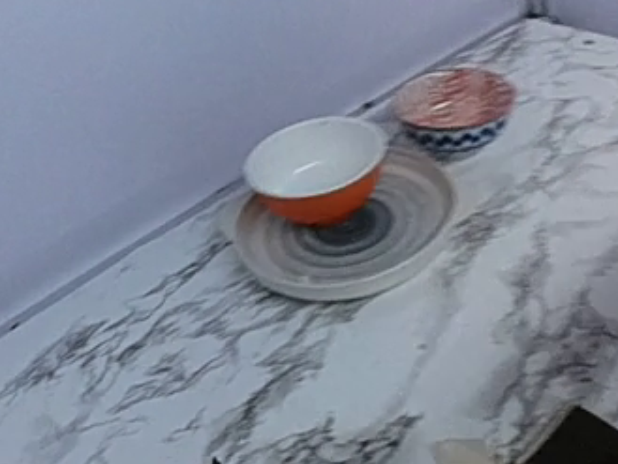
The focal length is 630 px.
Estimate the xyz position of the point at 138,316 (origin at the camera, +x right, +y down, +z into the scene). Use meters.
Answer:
(-0.143, 0.072, 0.516)

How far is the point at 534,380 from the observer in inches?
14.84

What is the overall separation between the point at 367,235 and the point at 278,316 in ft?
0.325

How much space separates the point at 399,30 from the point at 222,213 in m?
0.321

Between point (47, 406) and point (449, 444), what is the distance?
30.0cm

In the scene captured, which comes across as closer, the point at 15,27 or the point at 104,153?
the point at 15,27

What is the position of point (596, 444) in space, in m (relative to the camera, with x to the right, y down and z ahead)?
(0.160, 0.124, 0.322)

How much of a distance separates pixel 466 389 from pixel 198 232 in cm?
30.5

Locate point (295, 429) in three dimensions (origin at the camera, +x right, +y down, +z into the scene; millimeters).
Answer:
(-9, 126, 395)

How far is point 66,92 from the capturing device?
528mm

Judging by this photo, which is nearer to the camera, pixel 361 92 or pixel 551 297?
pixel 551 297

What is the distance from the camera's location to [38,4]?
48.2 centimetres

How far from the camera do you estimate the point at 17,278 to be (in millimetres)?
562

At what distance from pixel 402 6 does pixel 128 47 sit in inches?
13.60

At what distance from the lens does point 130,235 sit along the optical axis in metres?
0.610

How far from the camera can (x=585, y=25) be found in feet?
2.697

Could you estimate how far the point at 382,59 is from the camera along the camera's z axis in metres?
0.733

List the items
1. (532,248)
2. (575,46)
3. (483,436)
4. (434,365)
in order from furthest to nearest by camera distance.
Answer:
(575,46)
(532,248)
(434,365)
(483,436)

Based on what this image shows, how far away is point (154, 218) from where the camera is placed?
62.1cm

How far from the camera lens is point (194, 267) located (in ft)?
1.803

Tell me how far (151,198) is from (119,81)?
0.404 ft

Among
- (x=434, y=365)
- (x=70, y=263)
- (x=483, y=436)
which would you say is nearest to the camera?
(x=483, y=436)

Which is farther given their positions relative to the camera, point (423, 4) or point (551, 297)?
point (423, 4)
